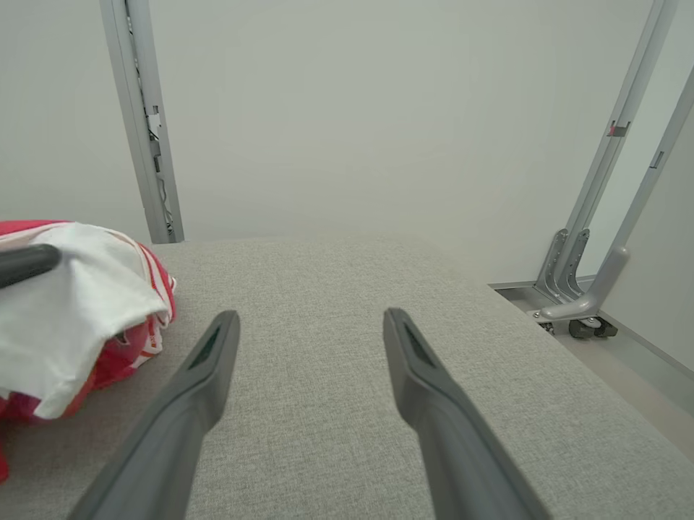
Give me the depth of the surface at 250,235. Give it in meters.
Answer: about 0.767 m
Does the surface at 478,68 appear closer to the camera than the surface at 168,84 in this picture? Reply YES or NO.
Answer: NO
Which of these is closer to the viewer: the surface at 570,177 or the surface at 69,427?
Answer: the surface at 69,427
